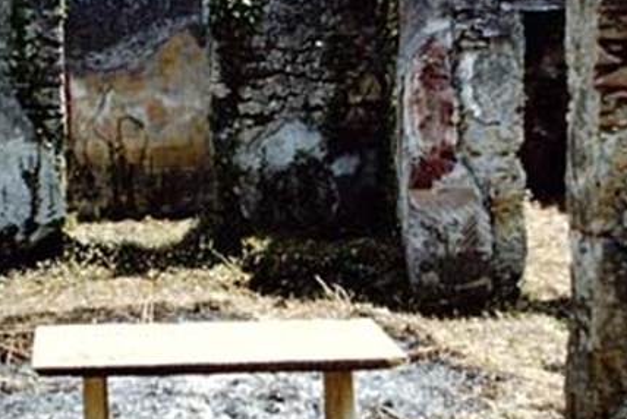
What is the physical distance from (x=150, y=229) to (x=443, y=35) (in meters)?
4.50

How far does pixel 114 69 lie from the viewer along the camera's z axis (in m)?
15.0

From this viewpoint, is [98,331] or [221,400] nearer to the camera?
[98,331]

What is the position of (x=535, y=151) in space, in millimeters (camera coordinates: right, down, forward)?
(2279, -601, 13773)

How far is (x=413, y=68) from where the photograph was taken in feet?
32.2

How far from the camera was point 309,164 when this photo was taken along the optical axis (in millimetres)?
11300

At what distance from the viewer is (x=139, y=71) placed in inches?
593

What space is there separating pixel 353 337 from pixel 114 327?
1088 millimetres

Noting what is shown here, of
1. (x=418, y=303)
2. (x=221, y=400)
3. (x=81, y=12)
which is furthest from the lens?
(x=81, y=12)

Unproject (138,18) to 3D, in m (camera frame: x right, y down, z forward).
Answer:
(-2.02, -2.21, 15.05)

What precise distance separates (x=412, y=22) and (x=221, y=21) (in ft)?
6.73

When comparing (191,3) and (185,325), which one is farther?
(191,3)

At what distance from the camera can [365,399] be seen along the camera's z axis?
24.2 ft

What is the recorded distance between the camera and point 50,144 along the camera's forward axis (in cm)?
1146

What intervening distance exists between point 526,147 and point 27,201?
5.29 metres

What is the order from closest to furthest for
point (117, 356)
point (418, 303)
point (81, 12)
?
point (117, 356) → point (418, 303) → point (81, 12)

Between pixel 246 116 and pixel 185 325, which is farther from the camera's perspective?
pixel 246 116

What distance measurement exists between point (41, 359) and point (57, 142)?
6.64 metres

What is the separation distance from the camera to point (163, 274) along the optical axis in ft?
35.1

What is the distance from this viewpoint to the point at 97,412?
520 centimetres

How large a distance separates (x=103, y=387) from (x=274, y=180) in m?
6.20

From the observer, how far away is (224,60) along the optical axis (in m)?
11.2

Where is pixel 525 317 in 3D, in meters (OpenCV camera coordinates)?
(1.50, 0.76, 9.53)
